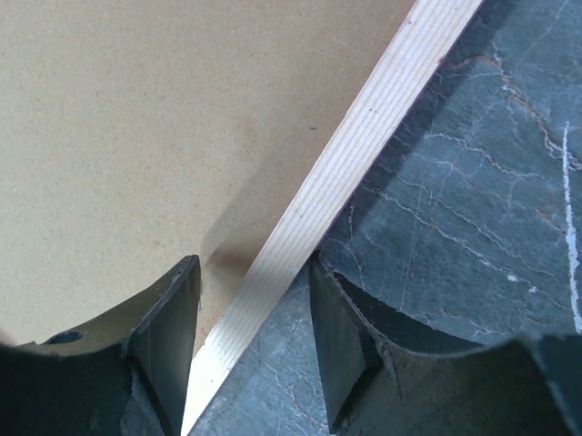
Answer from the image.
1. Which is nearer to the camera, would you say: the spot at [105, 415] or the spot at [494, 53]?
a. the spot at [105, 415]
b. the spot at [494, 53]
a
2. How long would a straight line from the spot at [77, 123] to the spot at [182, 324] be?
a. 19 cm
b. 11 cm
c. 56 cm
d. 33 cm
b
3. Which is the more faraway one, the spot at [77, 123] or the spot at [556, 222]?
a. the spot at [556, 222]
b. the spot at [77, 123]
b
